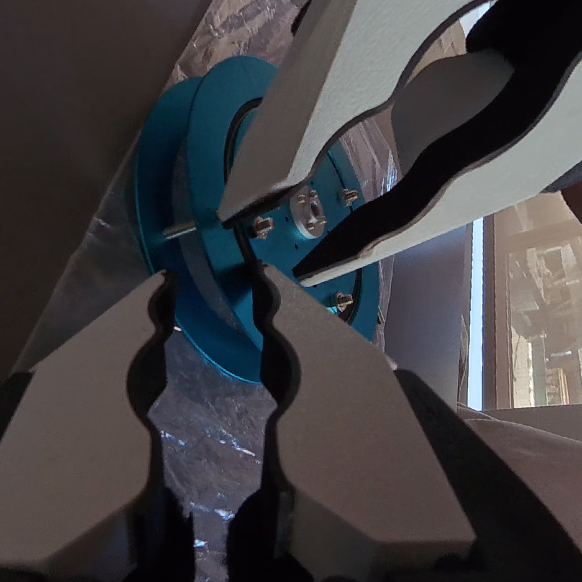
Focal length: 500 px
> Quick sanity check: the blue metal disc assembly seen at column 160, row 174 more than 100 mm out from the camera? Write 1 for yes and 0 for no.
1
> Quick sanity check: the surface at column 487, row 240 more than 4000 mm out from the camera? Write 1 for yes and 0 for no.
0
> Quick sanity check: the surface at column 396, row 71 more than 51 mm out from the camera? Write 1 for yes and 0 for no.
1
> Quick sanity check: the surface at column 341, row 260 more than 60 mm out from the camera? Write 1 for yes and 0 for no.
1
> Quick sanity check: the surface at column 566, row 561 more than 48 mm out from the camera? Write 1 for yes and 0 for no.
1
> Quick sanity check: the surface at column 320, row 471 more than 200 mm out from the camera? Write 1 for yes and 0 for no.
0
